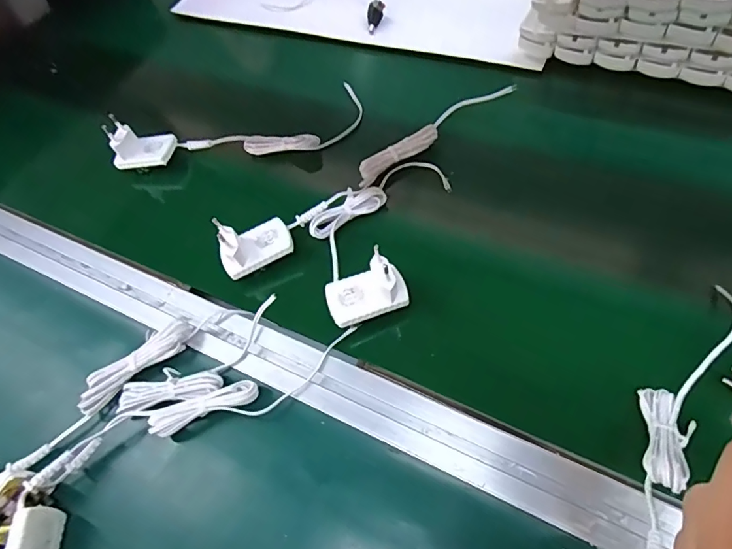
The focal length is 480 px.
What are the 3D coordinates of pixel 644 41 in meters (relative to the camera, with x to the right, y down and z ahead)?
(0.262, -0.219, 0.438)

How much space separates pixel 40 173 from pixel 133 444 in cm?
63.2

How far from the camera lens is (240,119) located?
3.797 ft

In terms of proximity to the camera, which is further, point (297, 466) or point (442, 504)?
point (297, 466)

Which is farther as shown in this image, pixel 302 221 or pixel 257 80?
pixel 257 80

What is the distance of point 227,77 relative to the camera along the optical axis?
42.35 inches

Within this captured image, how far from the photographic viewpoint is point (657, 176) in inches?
21.45

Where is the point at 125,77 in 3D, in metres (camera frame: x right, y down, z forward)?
(-0.417, -0.343, 0.868)

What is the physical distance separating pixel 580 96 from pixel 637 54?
6.9cm

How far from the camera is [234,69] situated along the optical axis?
3.537 ft

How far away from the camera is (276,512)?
0.329 metres

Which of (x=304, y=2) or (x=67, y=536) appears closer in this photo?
(x=67, y=536)

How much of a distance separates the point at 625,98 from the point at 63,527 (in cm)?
62.1

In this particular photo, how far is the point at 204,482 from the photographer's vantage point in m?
0.346

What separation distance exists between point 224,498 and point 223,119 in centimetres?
95.8

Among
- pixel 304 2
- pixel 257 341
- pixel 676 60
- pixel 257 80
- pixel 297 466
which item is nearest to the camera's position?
pixel 297 466

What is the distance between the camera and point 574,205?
61.5 centimetres

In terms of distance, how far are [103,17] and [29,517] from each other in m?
0.797

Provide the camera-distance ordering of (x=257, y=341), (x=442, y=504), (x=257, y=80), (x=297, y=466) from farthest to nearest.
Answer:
(x=257, y=80) → (x=257, y=341) → (x=297, y=466) → (x=442, y=504)

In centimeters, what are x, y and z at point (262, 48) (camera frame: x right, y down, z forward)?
(-22.9, -50.5, 109.1)

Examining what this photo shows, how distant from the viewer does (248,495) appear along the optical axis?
1.107 ft

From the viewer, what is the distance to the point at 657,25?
415 mm
